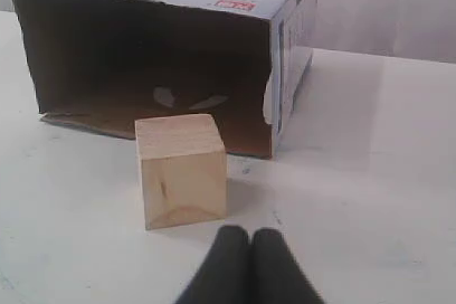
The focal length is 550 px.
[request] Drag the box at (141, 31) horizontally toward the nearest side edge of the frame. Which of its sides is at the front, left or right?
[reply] left
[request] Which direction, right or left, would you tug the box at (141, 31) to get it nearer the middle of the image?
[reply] right
